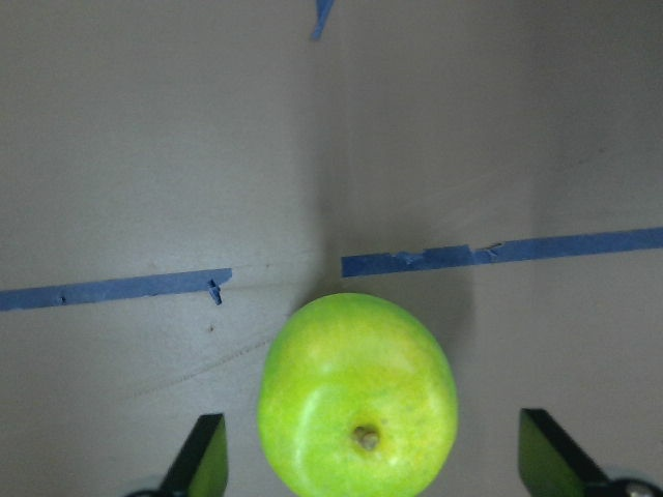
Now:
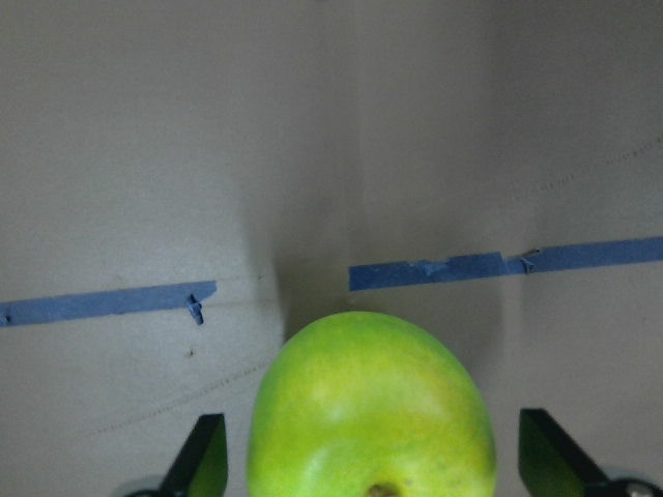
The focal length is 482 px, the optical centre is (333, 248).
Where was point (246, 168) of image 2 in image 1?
[257, 175]
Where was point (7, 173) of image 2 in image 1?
[65, 180]
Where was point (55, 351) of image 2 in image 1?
[100, 326]
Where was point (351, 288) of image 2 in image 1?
[344, 275]
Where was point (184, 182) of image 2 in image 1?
[207, 187]
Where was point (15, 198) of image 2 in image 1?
[70, 200]
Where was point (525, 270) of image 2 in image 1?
[490, 260]
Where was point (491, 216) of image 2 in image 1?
[460, 215]
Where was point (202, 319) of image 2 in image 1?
[220, 300]
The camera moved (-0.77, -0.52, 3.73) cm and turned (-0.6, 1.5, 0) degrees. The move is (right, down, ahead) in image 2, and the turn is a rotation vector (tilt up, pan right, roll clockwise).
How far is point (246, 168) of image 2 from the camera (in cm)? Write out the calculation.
In image 1: (257, 175)
Lens distortion: small
Without the rotation = (257, 175) rotated by (0.6, -1.5, 0) degrees = (244, 169)
Disparity in x = 244 − 246 = -2 px, too small to triangulate
Depth ≈ 17.2 cm
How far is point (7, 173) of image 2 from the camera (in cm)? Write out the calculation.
In image 1: (65, 180)
Lens distortion: small
Without the rotation = (65, 180) rotated by (0.6, -1.5, 0) degrees = (48, 174)
Disparity in x = 48 − 7 = 41 px
Pixels from centre = 48 − 333 = -285 px
Depth = (focal length × move right − pixels from centre × move ahead) ÷ disparity = (482 × (-0.77) − (-285) × 3.73) ÷ 41 = (-371.14 − (-1063.05)) ÷ 41 = 691.91 ÷ 41 = 16.9 cm
